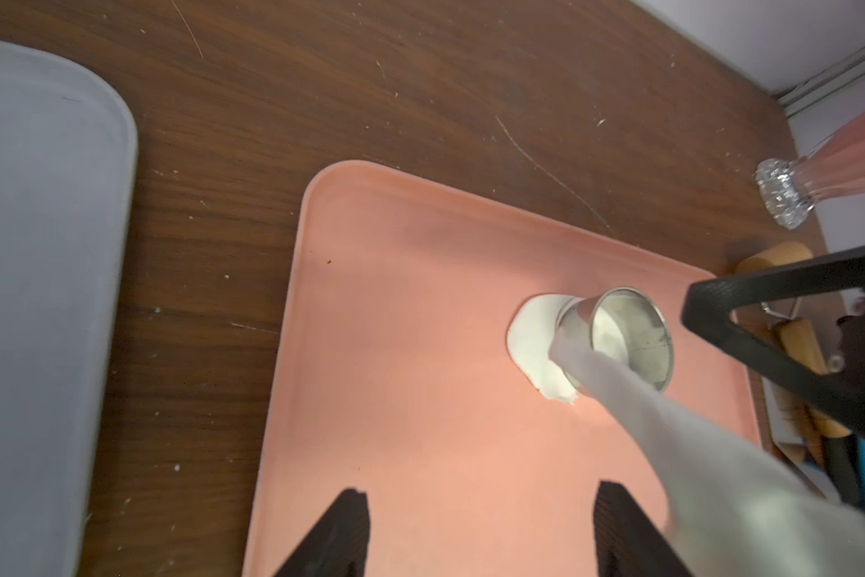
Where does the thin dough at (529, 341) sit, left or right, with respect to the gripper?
right

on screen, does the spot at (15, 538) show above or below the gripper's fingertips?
below

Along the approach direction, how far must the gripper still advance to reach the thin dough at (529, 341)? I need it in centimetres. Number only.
14.3

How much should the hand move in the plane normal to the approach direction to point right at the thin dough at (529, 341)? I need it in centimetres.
right 4.4; down 6.2

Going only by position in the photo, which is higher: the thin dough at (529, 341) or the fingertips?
the thin dough at (529, 341)

